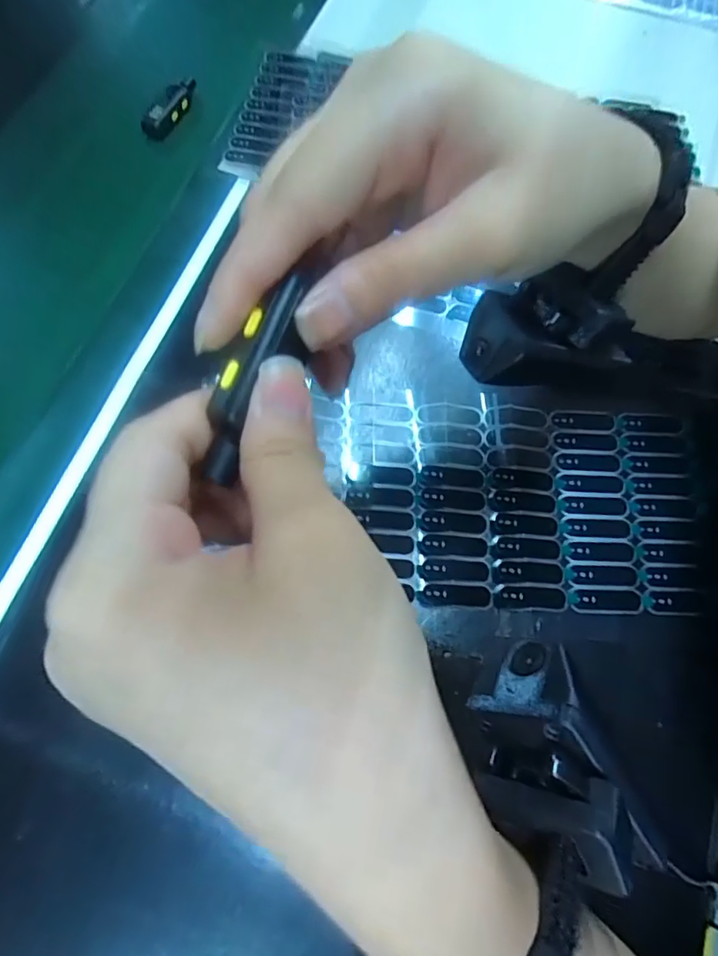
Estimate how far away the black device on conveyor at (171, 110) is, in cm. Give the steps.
Edges: (195, 79), (145, 136)
Actual size ~ 5.5 cm
Apparent size = sqrt((195 - 145)**2 + (136 - 79)**2) = 76 px
Focal length ~ 530 px
Distance = focal length * actual size / apparent size = 530 * 5.5 / 76 = 38.4 cm
